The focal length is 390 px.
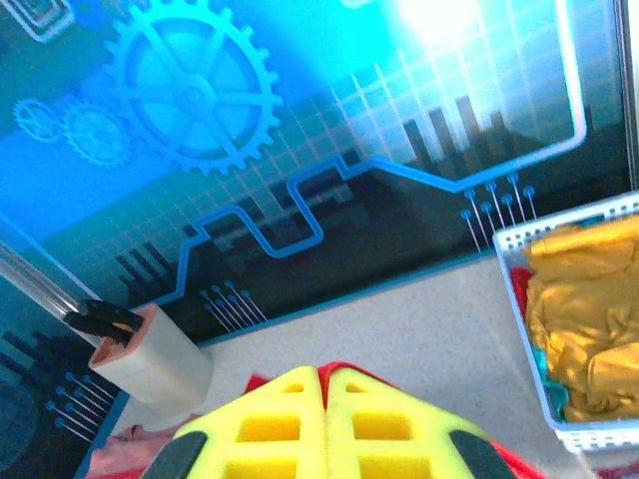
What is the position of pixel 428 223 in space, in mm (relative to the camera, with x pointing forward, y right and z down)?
(738, 203, -39)

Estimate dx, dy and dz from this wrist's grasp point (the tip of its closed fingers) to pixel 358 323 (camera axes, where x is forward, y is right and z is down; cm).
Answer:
(67.0, 7.3, 12.2)

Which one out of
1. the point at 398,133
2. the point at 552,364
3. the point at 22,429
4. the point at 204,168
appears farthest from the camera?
the point at 22,429

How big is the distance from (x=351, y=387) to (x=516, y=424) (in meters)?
0.517

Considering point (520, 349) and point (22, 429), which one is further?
point (22, 429)

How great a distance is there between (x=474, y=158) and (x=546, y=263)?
20.4cm

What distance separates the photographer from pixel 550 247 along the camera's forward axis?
1.953 ft

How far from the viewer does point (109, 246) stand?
0.845 meters

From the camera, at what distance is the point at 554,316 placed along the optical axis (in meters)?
0.503

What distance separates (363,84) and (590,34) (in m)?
0.314

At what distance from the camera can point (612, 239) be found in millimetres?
576

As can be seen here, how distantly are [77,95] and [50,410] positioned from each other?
0.671m

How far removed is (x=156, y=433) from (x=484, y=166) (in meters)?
0.821

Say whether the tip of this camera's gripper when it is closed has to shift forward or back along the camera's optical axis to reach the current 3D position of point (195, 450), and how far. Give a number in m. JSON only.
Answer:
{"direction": "back", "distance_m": 0.035}

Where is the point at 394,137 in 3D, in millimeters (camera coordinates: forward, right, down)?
(645, 122, -176)

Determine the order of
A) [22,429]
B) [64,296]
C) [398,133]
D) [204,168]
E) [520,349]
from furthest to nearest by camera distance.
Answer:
[64,296] > [22,429] > [204,168] > [398,133] > [520,349]

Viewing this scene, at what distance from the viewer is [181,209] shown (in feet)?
2.522

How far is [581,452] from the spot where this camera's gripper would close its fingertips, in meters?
0.496

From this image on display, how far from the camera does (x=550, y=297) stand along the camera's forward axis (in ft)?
1.719

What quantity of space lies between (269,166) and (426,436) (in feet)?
2.187

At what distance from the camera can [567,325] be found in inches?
18.75

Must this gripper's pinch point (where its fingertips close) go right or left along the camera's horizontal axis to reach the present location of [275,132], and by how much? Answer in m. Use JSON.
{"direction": "left", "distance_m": 0.079}

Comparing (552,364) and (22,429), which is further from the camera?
(22,429)

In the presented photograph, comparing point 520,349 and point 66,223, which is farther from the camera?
point 66,223

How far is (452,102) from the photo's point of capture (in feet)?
1.977

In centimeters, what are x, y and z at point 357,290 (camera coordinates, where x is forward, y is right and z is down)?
(85.7, 8.1, 10.4)

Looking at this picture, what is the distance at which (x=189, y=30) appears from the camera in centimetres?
57.5
